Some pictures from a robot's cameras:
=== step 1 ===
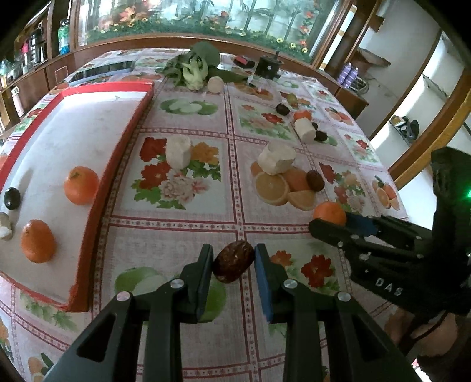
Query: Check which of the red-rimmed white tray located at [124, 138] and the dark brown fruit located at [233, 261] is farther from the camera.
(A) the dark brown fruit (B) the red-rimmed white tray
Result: B
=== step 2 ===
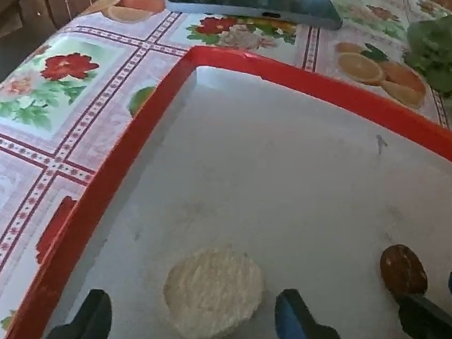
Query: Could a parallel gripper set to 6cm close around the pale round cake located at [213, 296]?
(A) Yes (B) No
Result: A
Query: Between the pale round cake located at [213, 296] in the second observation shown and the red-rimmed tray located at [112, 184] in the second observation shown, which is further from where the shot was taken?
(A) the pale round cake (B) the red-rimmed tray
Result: B
